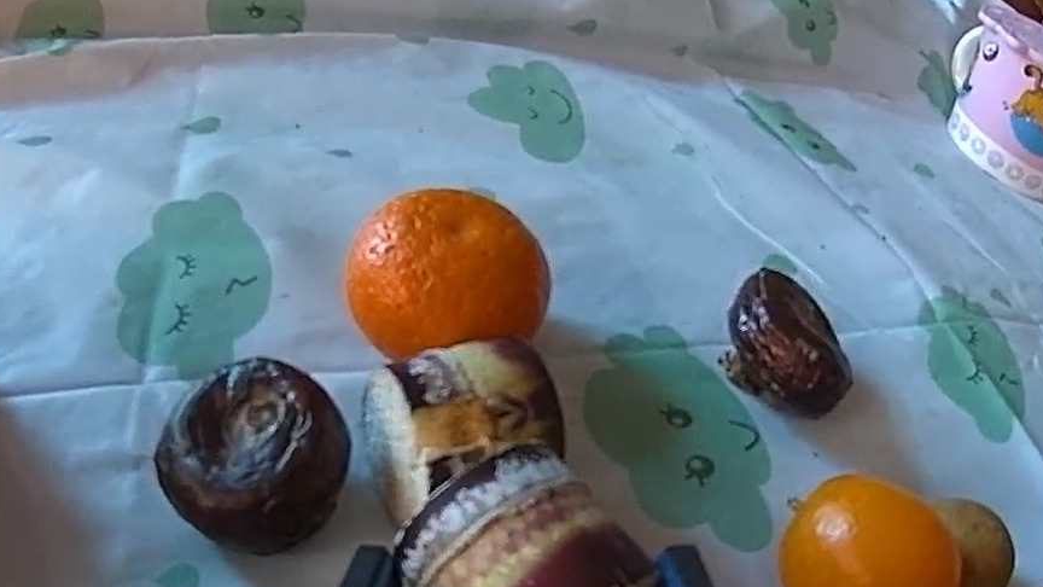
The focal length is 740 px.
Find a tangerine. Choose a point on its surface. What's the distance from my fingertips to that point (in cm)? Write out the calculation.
Where the fingertips would meet: at (524, 572), depth: about 13.1 cm
Tangerine: at (442, 269), depth: about 15.3 cm
Forward = object depth - fingertip depth = 15.3 - 13.1 = 2.2 cm
Right of the fingertips: about -1.7 cm
Down from the fingertips: about -5.8 cm
Total distance = sqrt(forward^2 + right^2 + down^2) = sqrt(2.2^2 + (-1.7)^2 + (-5.8)^2) = 6.4 cm
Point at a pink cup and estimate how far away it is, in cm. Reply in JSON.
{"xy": [1039, 100], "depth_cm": 30.1}
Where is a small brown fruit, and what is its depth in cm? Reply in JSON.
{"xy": [255, 455], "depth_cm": 12.5}
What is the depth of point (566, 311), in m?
0.20
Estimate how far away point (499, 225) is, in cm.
16.2
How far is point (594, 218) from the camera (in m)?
0.23
